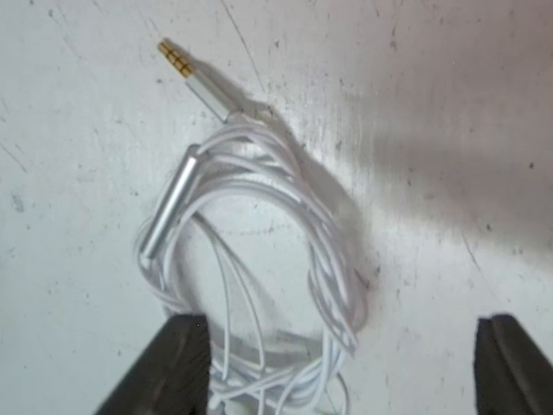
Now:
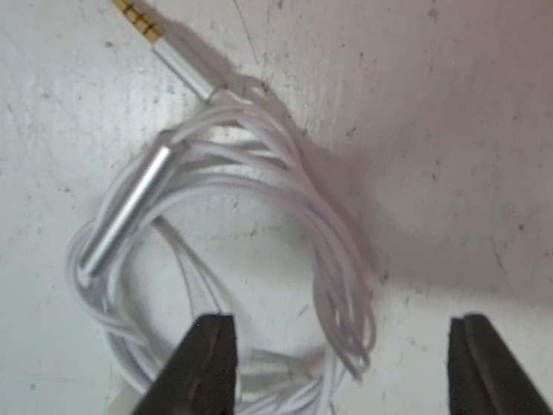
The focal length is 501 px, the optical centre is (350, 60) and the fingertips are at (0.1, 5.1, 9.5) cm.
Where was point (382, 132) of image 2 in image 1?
[363, 145]
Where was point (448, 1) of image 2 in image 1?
[405, 34]
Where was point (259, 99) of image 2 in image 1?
[268, 120]
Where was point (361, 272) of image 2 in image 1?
[353, 265]
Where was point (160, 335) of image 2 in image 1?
[206, 313]
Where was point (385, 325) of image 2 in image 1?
[381, 313]
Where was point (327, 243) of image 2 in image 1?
[318, 238]
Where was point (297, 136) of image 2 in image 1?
[296, 149]
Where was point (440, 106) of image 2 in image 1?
[407, 122]
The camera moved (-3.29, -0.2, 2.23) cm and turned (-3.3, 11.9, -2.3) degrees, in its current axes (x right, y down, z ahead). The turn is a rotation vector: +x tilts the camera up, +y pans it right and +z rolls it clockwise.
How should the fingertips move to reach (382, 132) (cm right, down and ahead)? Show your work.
Match in image 1: (363, 145)
Lens distortion: small
With the camera's turn undone = (363, 145) rotated by (3.3, -11.9, 2.3) degrees = (255, 115)
Shift in x = 255 − 382 = -127 px
Pixels from centre = 255 − 350 = -95 px
Depth = (focal length × move right − pixels from centre × move ahead) / shift = (501 × (-3.29) − (-95) × 2.23) / (-127) = (-1648.29 − (-211.85)) / (-127) = -1436.44 / (-127) = 11.3 cm
Right of the camera = (x − centre x) × depth / focal length = (382 − 350) × 11.3 / 501 = 0.7 cm
Down from the camera = (y − centre y) × depth / focal length = (132 − 60) × 11.3 / 501 = 1.6 cm
From the fingertips = (right, down, depth) − fingertips = (0.7, 1.6, 11.3) − (0.1, 5.1, 9.5) = (0.6, -3.5, 1.8) cm
Between the fingers? no
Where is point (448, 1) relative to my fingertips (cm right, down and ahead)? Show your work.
Match in image 1: (405, 34)
Lens distortion: small
With the camera's turn undone = (405, 34) rotated by (3.3, -11.9, 2.3) degrees = (302, 5)
Shift in x = 302 − 448 = -146 px
Pixels from centre = 302 − 350 = -48 px
Depth = (focal length × move right − pixels from centre × move ahead) / shift = (501 × (-3.29) − (-48) × 2.23) / (-146) = (-1648.29 − (-107.04)) / (-146) = -1541.25 / (-146) = 10.6 cm
Right of the camera = (x − centre x) × depth / focal length = (448 − 350) × 10.6 / 501 = 2.1 cm
Down from the camera = (y − centre y) × depth / focal length = (1 − 60) × 10.6 / 501 = -1.2 cm
From the fingertips = (right, down, depth) − fingertips = (2.1, -1.2, 10.6) − (0.1, 5.1, 9.5) = (2.0, -6.3, 1.1) cm
Between the fingers? no
